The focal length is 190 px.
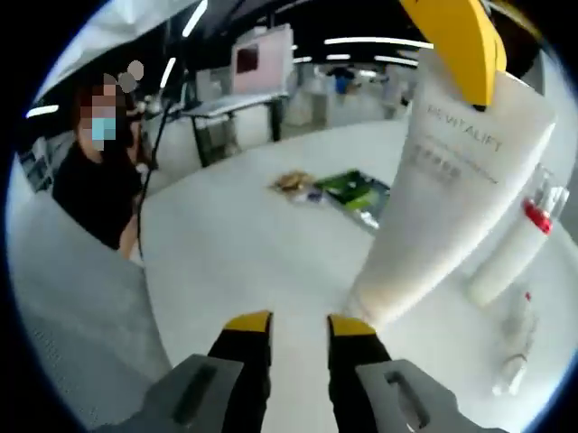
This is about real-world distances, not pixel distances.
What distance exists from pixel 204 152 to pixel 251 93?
0.989 meters

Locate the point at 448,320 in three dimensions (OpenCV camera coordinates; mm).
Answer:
(147, 95, 131)

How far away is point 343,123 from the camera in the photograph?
238.6 cm

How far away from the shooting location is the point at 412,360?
112 millimetres

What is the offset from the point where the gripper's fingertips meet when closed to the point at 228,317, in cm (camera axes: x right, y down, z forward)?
(-7.7, 2.9, 2.7)

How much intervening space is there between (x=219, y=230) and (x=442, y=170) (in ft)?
0.820

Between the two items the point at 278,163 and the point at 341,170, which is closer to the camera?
the point at 341,170

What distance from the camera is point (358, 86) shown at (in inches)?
88.77

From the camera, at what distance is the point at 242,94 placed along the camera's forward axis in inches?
22.24

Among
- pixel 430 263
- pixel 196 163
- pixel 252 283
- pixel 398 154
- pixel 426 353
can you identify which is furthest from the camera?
pixel 196 163

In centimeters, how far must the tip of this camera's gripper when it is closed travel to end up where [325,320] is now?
3.8

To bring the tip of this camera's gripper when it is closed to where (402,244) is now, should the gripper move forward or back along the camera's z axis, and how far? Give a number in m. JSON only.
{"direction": "back", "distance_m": 0.046}

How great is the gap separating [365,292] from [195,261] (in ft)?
0.624

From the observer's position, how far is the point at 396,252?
8.7 centimetres

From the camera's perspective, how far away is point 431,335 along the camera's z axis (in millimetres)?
125

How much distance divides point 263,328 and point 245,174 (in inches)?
13.01

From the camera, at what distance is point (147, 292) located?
169mm

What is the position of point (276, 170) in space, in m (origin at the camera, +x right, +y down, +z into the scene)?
(-0.047, -0.110, 0.369)

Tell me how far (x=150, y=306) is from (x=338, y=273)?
220 mm

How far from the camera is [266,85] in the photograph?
19.40 inches

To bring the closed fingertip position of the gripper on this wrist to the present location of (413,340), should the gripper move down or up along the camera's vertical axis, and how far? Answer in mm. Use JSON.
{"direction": "down", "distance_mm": 46}

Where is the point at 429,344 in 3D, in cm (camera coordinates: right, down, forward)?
(11.6, 10.7, 11.9)

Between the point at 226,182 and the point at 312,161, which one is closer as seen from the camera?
the point at 226,182

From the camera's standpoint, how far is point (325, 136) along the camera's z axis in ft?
1.755

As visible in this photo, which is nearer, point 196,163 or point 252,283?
point 252,283

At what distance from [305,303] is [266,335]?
8.9 centimetres

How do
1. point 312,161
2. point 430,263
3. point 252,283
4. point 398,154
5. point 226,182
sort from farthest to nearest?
point 398,154 → point 312,161 → point 226,182 → point 252,283 → point 430,263
